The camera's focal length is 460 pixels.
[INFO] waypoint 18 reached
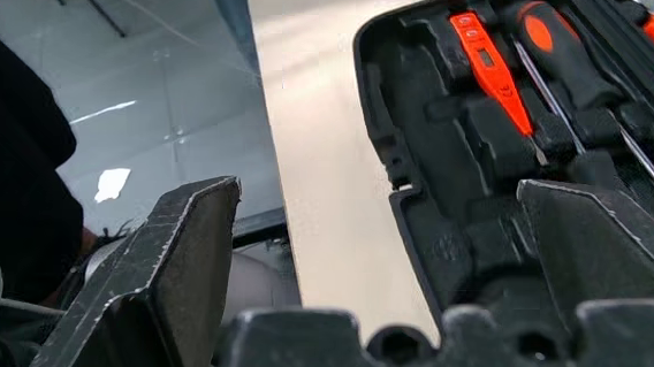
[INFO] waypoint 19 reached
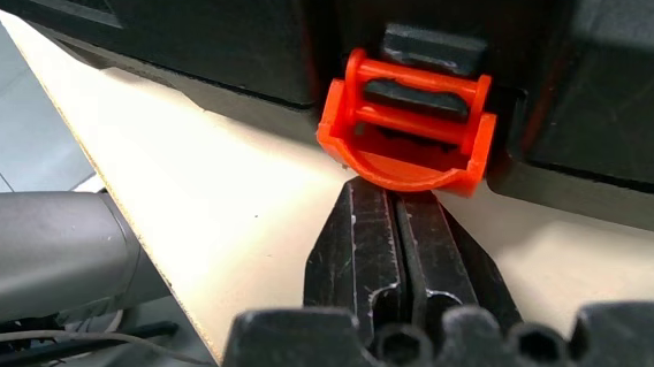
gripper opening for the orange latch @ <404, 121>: 2.7 centimeters.
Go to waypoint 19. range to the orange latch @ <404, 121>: 7.6 centimeters.
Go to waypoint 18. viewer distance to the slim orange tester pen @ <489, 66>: 25.8 centimeters.
